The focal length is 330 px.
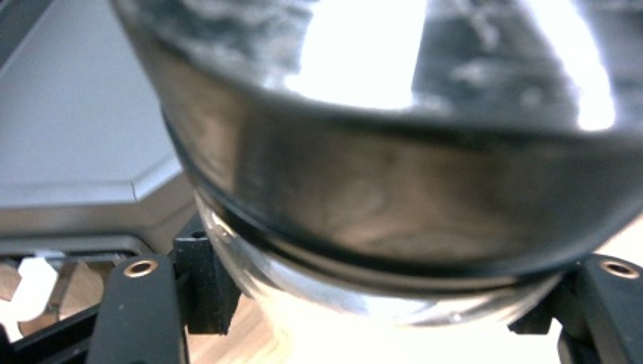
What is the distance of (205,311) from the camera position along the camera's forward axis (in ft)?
0.246

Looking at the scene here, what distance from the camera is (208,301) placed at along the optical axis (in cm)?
7.5

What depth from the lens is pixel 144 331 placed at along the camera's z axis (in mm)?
55

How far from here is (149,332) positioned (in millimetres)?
54

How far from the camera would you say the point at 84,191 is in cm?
27.3

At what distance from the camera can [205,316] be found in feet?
0.247

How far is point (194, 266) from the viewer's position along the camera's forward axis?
0.241 ft

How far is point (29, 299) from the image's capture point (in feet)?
0.826
